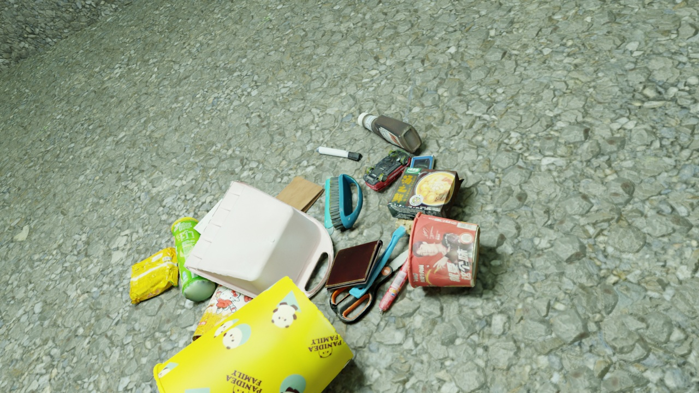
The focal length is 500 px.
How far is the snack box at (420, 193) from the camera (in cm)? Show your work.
Edges: (393, 191), (458, 191)
Physical span across the view ≈ 12.7 cm
Span in the image = 458 - 393 = 65 px
Depth = focal length × physical span / span in the image = 500 × 12.7 / 65 = 97.7 cm
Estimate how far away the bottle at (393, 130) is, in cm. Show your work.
Edges: (360, 114), (421, 144)
Physical span across the view ≈ 15.9 cm
Span in the image = √((421 - 360)² + (144 - 114)²) = 68 px
Depth = focal length × physical span / span in the image = 500 × 15.9 / 68 = 116.9 cm
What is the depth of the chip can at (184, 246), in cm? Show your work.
Edges: (179, 218), (202, 301)
Physical span across the view ≈ 20.0 cm
Span in the image = √((202 - 179)² + (301 - 218)²) = 86 px
Depth = focal length × physical span / span in the image = 500 × 20.0 / 86 = 116.3 cm
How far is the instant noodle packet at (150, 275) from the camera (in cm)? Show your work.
Edges: (174, 248), (132, 303)
Physical span across the view ≈ 16.6 cm
Span in the image = √((174 - 132)² + (303 - 248)²) = 69 px
Depth = focal length × physical span / span in the image = 500 × 16.6 / 69 = 120.3 cm
